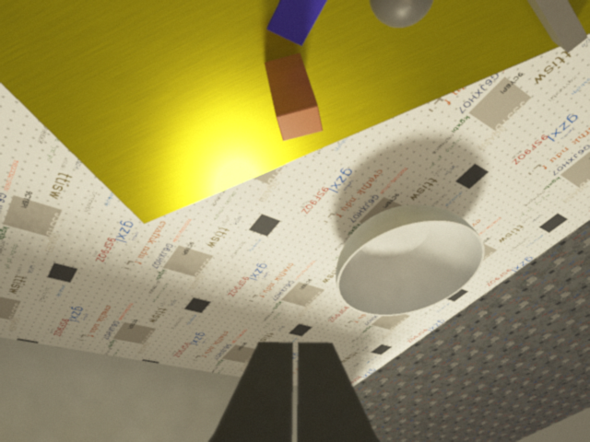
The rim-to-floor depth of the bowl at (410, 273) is 5 cm.
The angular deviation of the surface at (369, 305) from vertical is 10°.
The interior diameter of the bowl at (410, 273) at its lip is 15 cm.
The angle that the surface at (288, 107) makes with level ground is 90°.
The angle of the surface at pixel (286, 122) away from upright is 90°.
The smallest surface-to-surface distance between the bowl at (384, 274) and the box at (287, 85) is 14 cm.
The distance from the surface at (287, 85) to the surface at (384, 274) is 29 cm.
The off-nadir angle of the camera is 46°.
